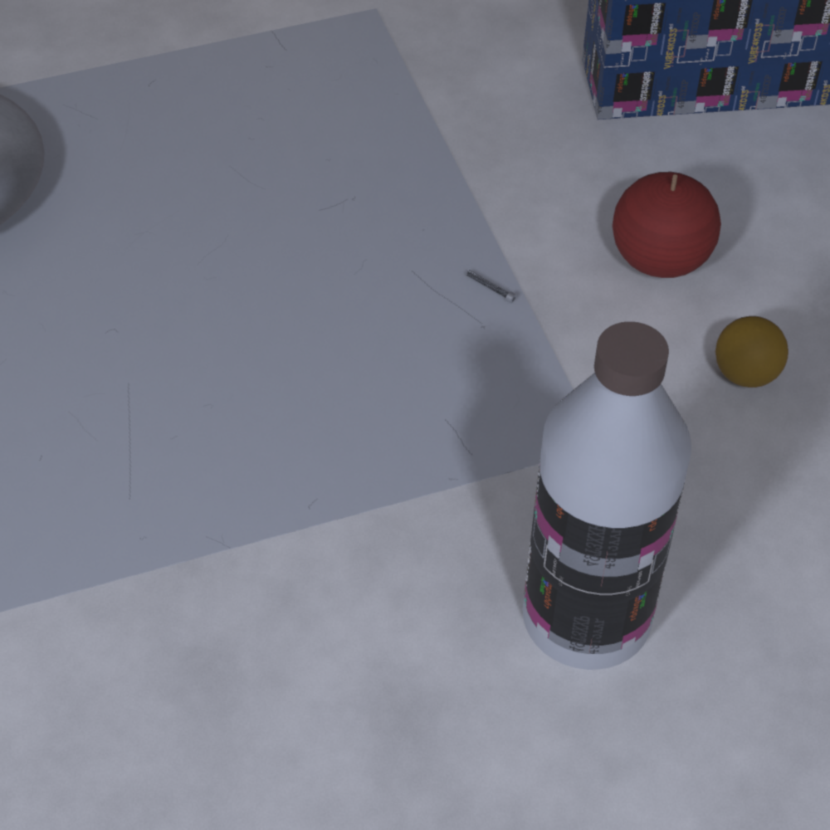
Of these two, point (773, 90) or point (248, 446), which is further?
point (773, 90)

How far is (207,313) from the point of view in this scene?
1021mm

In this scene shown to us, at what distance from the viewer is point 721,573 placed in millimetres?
917

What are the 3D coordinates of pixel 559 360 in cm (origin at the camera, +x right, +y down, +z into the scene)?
(8.1, -3.1, 100.4)

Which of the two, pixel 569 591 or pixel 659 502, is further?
pixel 569 591

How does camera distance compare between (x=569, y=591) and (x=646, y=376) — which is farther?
(x=569, y=591)

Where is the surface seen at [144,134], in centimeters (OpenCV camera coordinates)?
(-17.0, -17.6, 111.3)

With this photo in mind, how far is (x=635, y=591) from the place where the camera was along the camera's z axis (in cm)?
83.0

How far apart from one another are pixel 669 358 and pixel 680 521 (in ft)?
0.37

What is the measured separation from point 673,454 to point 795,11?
1.377 ft

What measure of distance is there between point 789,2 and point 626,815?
512mm

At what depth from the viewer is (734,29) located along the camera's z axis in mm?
1081

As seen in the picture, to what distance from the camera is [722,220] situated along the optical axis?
1075mm

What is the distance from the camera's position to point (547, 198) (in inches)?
42.68

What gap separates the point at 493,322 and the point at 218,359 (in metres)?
0.16

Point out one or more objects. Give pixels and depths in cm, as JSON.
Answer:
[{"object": "bottle", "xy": [606, 505], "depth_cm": 77.1}]

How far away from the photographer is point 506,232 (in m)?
1.07

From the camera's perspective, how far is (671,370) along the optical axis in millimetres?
1001
